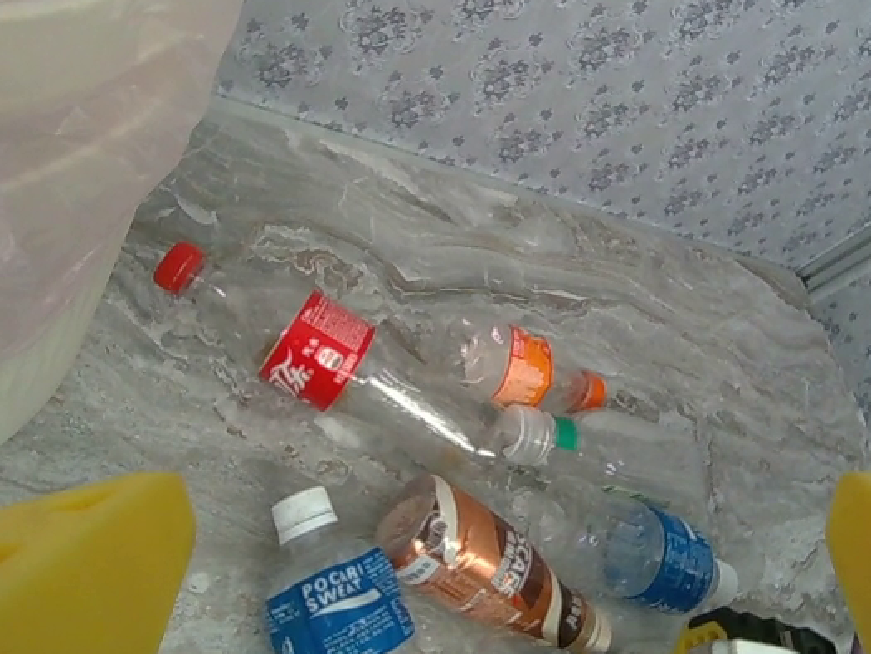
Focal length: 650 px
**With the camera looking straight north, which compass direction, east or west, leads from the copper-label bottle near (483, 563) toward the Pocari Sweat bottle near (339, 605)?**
West

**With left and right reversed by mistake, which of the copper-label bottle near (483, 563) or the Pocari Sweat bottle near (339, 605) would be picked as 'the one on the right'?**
The Pocari Sweat bottle

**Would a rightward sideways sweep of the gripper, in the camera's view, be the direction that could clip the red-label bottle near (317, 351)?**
No

